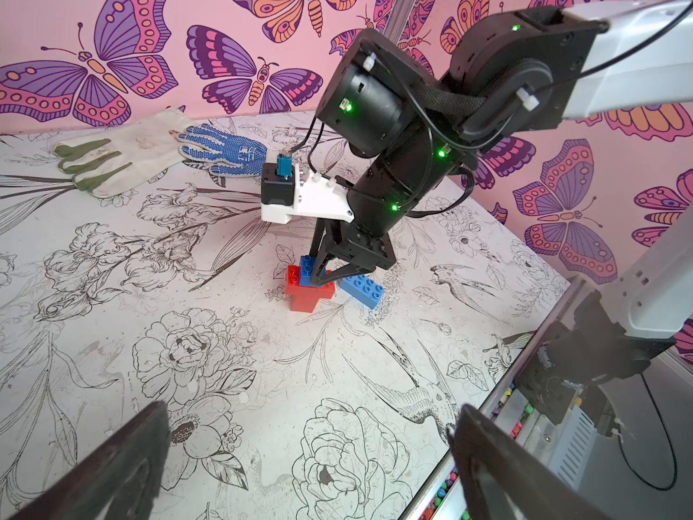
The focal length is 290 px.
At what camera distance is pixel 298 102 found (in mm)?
767

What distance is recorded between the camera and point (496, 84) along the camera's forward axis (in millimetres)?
205

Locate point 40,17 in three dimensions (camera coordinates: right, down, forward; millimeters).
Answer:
(-444, -331, 370)

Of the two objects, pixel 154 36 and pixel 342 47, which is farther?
pixel 342 47

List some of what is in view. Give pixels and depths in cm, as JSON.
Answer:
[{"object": "long blue brick", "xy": [362, 290], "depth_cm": 44.8}, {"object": "wider red brick", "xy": [293, 281], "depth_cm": 37.5}]

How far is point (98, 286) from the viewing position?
331 mm

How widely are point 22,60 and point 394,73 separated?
57.1 cm

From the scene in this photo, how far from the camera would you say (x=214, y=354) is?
0.34m

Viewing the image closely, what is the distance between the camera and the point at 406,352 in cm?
43.9

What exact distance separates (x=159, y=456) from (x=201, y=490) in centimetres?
24.8

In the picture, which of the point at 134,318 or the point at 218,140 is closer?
the point at 134,318

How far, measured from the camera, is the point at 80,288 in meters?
0.32

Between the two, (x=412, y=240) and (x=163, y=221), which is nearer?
(x=163, y=221)

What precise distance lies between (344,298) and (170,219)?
0.29m

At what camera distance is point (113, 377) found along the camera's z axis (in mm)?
287

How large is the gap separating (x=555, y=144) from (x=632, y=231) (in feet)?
0.70

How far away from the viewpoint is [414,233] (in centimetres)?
61.5

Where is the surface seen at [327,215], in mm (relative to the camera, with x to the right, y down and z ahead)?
(-20, -42, 288)
